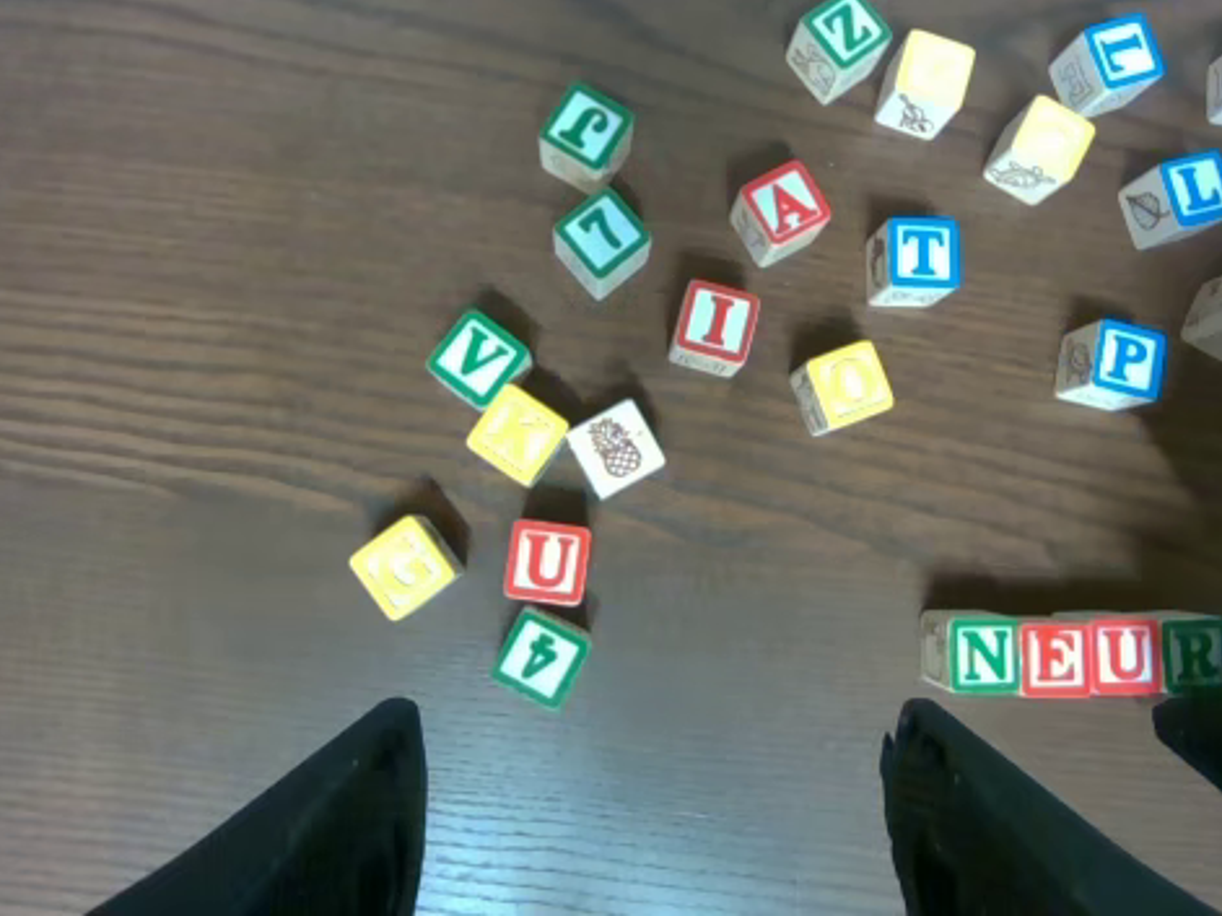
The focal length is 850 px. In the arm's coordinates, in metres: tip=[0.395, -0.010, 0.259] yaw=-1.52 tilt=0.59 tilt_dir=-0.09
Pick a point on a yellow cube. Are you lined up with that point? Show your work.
Yellow cube: pixel (520, 432)
Going straight down, the gripper lands at: (586, 607)
Offset right in the image ≈ -0.028 m
Offset up in the image ≈ 0.069 m
Image right, in the arm's axes = (cos(yaw), sin(yaw)) = (cos(-1.52), sin(-1.52)) = (0.051, -0.999)
Image up, in the arm's axes = (-sin(yaw), cos(yaw)) = (0.999, 0.051)
Move = offset right · image right + offset up · image up = -0.028 · (0.051, -0.999) + 0.069 · (0.999, 0.051) = (0.068, 0.031) m
Target = tip + move = (0.395, -0.010) + (0.068, 0.031) = (0.463, 0.021) m
Distance to move = √(0.068² + 0.031²) = 0.075 m
Lined up (within 0.02 m)? 0.075 ≥ 0.02, so no
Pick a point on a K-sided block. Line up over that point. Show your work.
K-sided block: pixel (1176, 201)
Going straight down, the gripper lands at: (586, 607)
Offset right in the image ≈ 0.252 m
Offset up in the image ≈ 0.177 m
Image right, in the arm's axes = (cos(yaw), sin(yaw)) = (cos(-1.52), sin(-1.52)) = (0.051, -0.999)
Image up, in the arm's axes = (-sin(yaw), cos(yaw)) = (0.999, 0.051)
Move = offset right · image right + offset up · image up = 0.252 · (0.051, -0.999) + 0.177 · (0.999, 0.051) = (0.190, -0.243) m
Target = tip + move = (0.395, -0.010) + (0.190, -0.243) = (0.585, -0.253) m
Distance to move = √(0.190² + (-0.243)²) = 0.308 m
Already lined up (within 0.02 m)? 0.308 ≥ 0.02, so no
